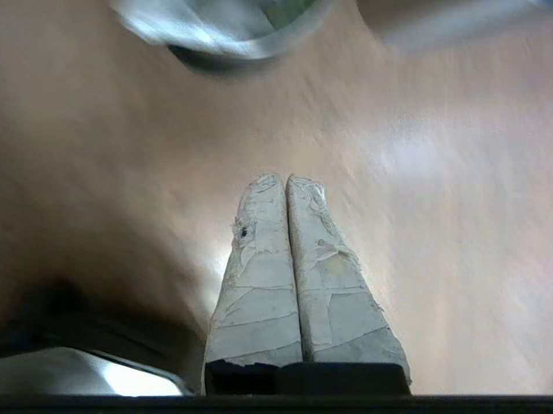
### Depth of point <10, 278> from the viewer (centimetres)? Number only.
65.6

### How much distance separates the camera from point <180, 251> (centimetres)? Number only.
69.6

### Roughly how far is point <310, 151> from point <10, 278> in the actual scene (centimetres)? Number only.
60.7

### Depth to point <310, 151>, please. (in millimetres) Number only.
682

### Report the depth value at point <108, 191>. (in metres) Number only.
0.639

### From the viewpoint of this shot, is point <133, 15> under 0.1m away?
no

